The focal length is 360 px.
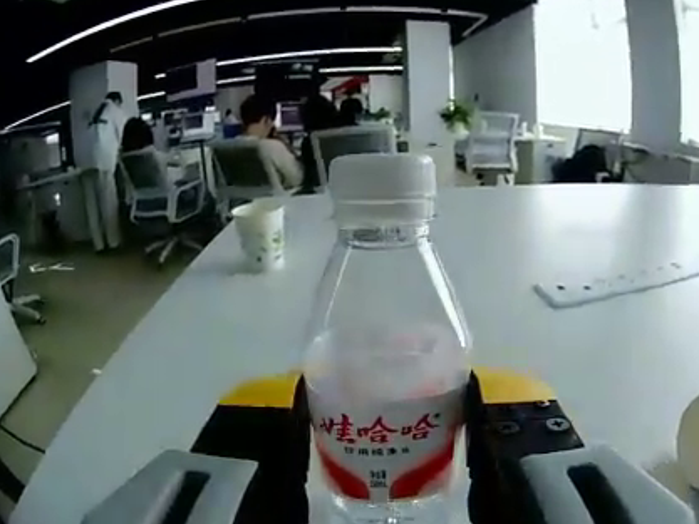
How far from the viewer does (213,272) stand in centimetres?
46.9

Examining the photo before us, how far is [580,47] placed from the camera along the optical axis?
2.606 m

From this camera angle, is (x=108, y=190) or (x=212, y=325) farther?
(x=108, y=190)

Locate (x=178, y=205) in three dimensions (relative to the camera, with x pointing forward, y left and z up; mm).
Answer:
(2369, 1264, 388)

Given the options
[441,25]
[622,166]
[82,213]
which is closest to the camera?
[622,166]

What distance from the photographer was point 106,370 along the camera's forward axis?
265 millimetres

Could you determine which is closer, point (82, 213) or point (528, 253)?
point (528, 253)

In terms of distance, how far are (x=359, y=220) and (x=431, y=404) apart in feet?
0.172

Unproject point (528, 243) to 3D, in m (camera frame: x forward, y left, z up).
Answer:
(0.488, -0.270, 0.023)

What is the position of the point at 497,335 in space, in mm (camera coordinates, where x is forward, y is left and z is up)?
(297, -132, -69)

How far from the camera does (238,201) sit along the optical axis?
205.7 centimetres

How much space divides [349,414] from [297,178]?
6.319ft

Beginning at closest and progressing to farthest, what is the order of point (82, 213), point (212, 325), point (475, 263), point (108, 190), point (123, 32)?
point (212, 325)
point (475, 263)
point (108, 190)
point (82, 213)
point (123, 32)

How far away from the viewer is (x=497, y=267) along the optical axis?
1.397ft

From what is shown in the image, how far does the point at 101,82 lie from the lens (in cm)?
330.9

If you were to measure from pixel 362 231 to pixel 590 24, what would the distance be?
4059mm

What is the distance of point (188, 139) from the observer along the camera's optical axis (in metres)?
2.811

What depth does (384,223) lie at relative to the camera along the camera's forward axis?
3.34 inches

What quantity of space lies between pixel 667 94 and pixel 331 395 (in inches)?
123.36

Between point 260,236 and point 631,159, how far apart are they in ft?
9.074

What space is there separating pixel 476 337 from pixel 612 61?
355.7cm

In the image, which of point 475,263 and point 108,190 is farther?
point 108,190

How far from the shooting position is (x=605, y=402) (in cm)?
19.5
